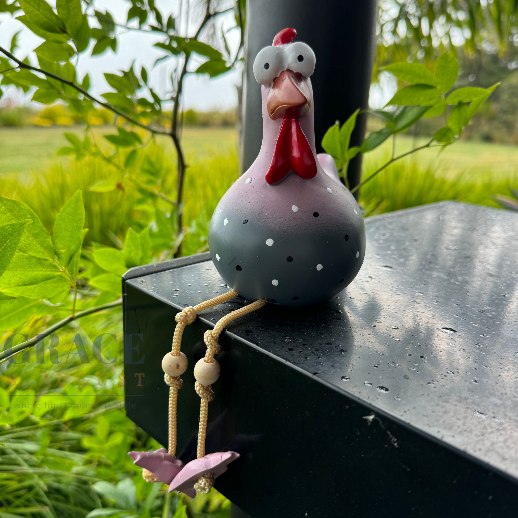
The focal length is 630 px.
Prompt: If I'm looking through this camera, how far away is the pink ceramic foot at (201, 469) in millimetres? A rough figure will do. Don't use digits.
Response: Three hundred sixty-four millimetres.

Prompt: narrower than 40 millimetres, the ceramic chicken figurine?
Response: Nope.

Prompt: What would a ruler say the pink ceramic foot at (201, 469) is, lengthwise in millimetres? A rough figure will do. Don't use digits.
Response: Forty-four millimetres.

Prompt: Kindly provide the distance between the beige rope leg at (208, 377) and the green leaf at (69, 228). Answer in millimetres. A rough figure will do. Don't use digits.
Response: One hundred twenty-nine millimetres.

